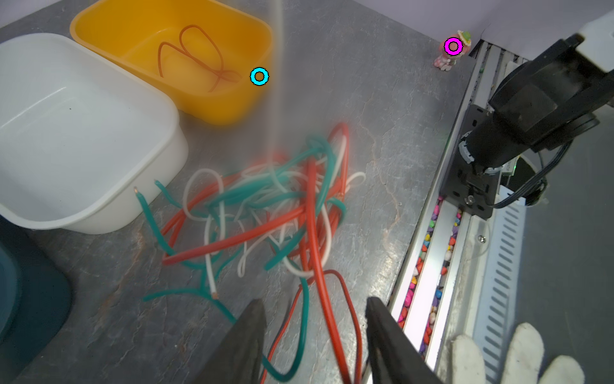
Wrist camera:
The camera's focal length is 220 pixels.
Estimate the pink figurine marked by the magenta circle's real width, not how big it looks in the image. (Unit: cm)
4.2 cm

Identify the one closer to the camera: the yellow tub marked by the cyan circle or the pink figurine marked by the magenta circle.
the yellow tub

